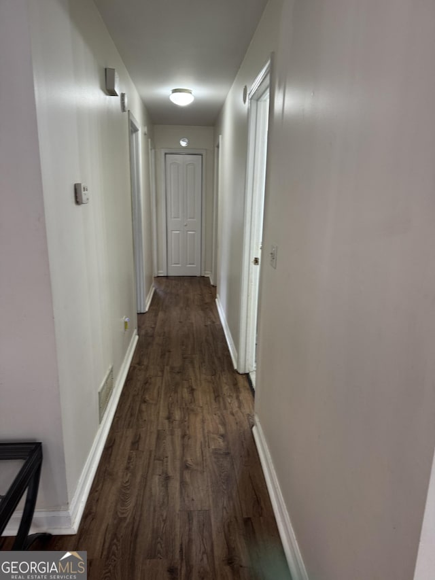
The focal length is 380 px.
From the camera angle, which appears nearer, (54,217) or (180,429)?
(54,217)

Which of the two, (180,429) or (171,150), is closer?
(180,429)

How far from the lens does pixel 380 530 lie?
82 centimetres

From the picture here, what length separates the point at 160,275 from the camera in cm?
644

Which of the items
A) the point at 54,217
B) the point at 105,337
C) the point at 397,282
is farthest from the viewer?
the point at 105,337

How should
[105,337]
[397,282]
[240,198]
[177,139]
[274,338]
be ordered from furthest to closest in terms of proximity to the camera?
1. [177,139]
2. [240,198]
3. [105,337]
4. [274,338]
5. [397,282]

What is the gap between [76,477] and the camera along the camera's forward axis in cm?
171

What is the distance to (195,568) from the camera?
4.91ft

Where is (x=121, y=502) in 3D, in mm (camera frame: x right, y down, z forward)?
(-455, 1004, 1797)

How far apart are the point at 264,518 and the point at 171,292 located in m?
4.00

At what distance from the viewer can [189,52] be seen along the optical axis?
8.87ft

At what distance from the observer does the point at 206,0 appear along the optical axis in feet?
6.47

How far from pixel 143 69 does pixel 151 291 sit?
2.79 metres

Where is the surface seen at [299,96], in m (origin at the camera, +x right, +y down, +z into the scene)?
(0.32, -0.75, 1.47)

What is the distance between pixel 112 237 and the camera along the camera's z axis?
2543 mm

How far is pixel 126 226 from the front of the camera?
312cm

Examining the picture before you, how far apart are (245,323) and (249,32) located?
6.39ft

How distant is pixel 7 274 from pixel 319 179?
114cm

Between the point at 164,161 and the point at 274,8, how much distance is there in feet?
14.2

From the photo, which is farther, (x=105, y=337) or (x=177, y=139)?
(x=177, y=139)

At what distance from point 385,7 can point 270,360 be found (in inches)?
59.8

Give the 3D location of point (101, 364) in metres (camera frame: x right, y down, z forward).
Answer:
(-0.68, 0.44, 2.22)

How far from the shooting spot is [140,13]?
2.14m
